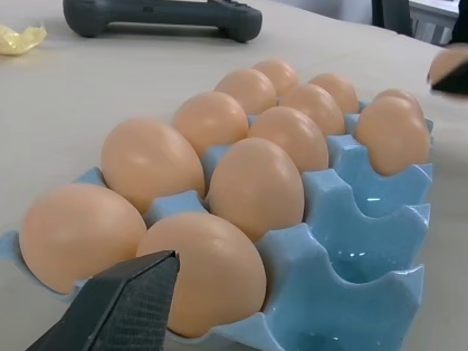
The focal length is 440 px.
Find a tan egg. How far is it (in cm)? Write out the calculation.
Position in the image: (80, 228)
Opposite edges: (25, 260), (129, 203)
Span in the image = √((129 − 25)² + (260 − 203)²) = 119 px
Actual span ≈ 3.7 cm
Depth = focal length × actual span / span in the image = 440 × 3.7 / 119 = 13.7 cm
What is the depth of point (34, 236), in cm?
13.9
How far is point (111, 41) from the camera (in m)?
0.454
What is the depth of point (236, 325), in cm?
13.0
